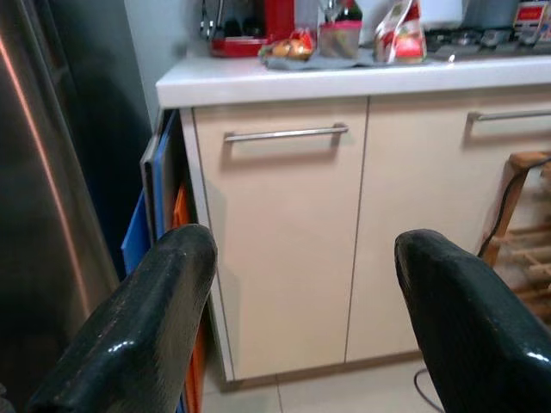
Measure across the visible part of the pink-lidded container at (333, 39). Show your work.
Physical span ≈ 7.5 cm
Opposite edges: (318, 39), (358, 39)
Span in pixels = 358 - 318 = 40 px
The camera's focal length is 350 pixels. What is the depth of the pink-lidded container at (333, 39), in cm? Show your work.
Distance from the camera = focal length · physical span / span in pixels = 350 · 7.5 / 40 = 65.6 cm
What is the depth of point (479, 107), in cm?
62.6
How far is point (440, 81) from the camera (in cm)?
58.3
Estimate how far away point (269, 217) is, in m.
0.66
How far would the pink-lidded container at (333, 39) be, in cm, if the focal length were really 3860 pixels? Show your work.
Distance from the camera = focal length · physical span / span in pixels = 3860 · 7.5 / 40 = 723.8 cm
